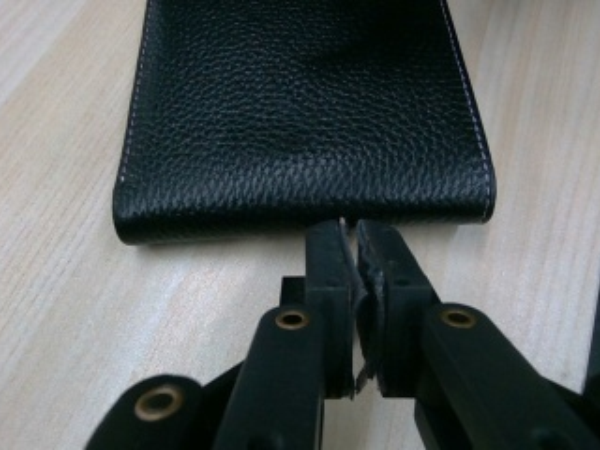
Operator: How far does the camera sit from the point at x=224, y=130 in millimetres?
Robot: Roughly 116 mm.
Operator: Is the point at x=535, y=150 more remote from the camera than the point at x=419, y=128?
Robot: yes
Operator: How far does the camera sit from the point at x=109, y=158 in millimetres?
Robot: 138 mm, roughly.
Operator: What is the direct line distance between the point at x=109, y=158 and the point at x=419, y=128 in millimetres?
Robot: Roughly 100 mm in a straight line.
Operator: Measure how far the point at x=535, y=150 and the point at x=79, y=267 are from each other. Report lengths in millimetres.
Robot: Roughly 151 mm.
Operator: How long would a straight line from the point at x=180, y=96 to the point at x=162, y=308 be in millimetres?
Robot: roughly 64 mm
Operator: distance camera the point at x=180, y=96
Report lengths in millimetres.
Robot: 125 mm, roughly.
